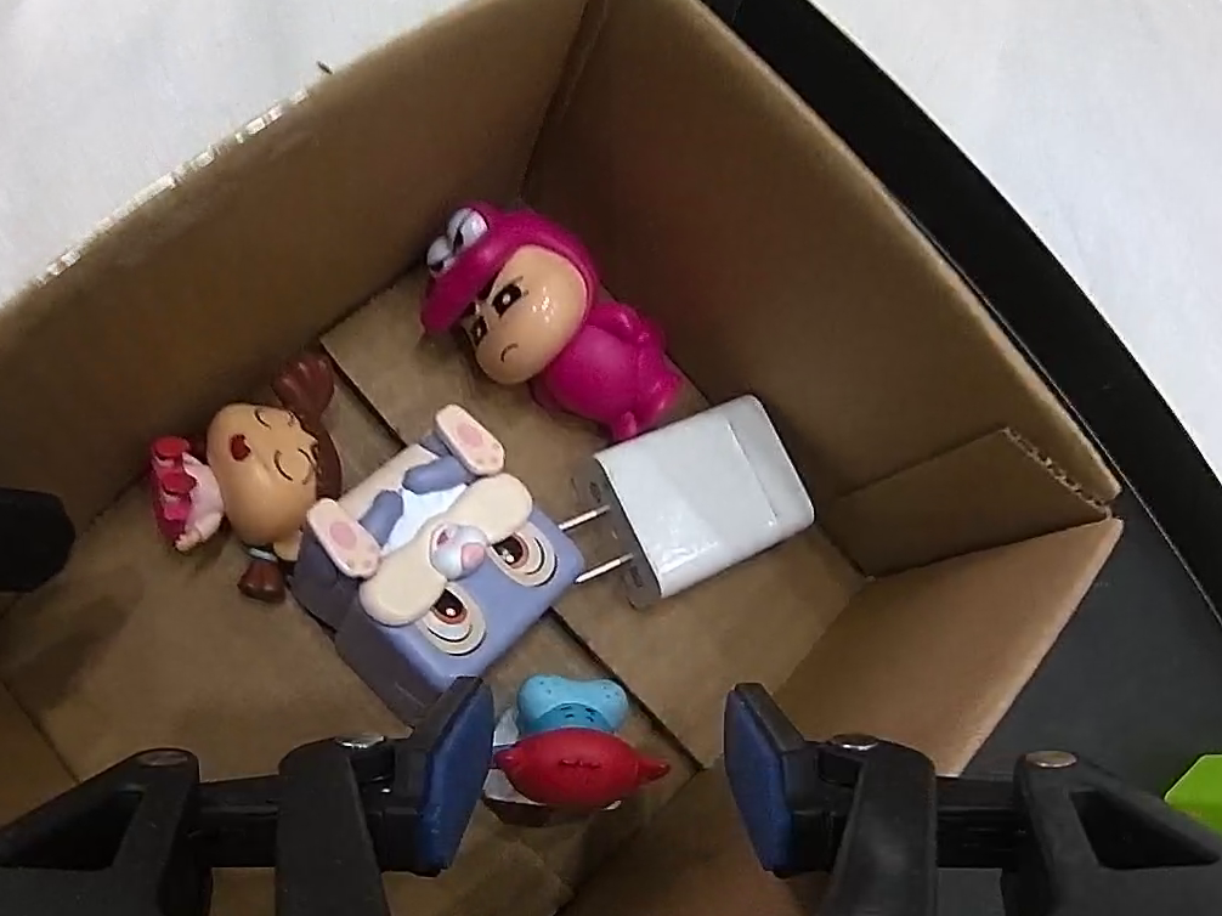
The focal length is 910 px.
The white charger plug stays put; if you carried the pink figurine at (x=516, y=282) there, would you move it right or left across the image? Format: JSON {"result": "right"}
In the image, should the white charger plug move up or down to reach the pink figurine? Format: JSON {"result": "up"}
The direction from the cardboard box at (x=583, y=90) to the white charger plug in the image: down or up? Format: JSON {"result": "down"}
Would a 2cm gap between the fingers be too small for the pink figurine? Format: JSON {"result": true}
